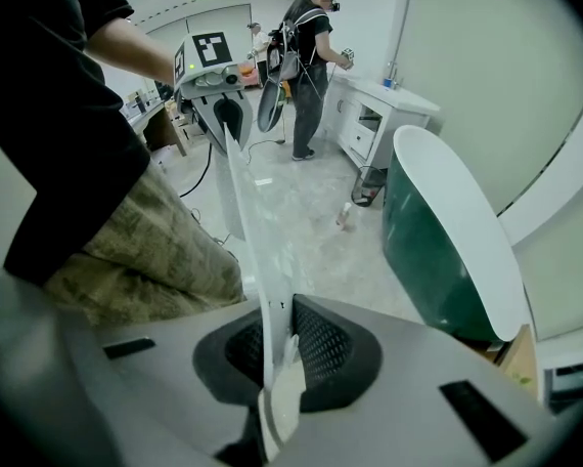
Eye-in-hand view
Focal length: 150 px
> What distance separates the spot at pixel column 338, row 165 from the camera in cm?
151.7 centimeters
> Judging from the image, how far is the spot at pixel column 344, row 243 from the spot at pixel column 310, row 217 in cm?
32.4 centimeters
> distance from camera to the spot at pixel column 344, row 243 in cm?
109.2 centimeters
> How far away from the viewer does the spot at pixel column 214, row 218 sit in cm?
121.5 centimeters
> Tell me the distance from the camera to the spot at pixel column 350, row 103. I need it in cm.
104.4 centimeters
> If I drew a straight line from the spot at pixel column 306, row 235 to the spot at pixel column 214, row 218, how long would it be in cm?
77.0 centimeters
